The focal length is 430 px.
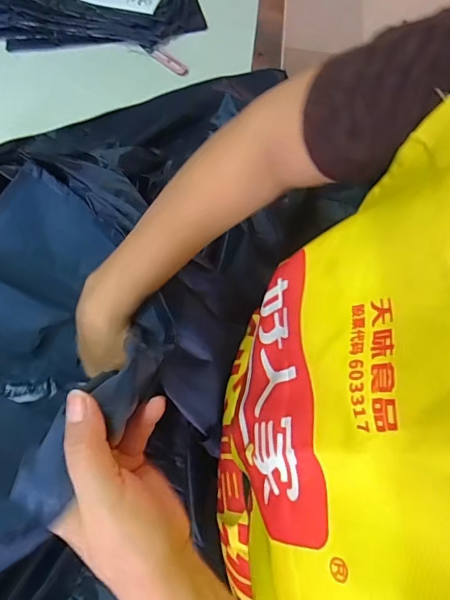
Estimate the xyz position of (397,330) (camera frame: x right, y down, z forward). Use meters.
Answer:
(0.076, 0.010, 0.222)

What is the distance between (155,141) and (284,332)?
0.40m

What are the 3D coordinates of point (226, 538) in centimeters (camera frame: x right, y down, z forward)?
(-0.6, 18.5, 38.8)

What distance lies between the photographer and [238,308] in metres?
0.48

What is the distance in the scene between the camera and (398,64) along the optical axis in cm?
24.2

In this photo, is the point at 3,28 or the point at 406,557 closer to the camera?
the point at 406,557

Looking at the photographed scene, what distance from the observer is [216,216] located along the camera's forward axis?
0.35 meters

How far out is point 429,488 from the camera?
19.2 cm

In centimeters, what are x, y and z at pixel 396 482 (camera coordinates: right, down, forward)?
(6.5, 6.9, 20.2)

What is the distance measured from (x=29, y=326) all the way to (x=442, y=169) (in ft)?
1.29

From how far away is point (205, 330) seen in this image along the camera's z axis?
1.504ft

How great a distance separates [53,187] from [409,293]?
39.3 cm

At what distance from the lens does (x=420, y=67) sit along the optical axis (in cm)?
23.3

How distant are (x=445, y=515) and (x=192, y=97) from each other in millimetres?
573

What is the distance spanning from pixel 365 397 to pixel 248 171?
0.19m

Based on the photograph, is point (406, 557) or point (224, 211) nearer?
point (406, 557)

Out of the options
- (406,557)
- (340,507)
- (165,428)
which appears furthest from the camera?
(165,428)

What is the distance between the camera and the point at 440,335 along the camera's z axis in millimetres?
209

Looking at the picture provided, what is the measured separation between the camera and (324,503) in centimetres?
23.2

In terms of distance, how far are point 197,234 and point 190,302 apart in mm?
122

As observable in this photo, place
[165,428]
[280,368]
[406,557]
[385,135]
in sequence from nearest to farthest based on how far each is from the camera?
1. [406,557]
2. [385,135]
3. [280,368]
4. [165,428]

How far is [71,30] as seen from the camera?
621 millimetres

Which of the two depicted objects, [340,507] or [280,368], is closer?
[340,507]
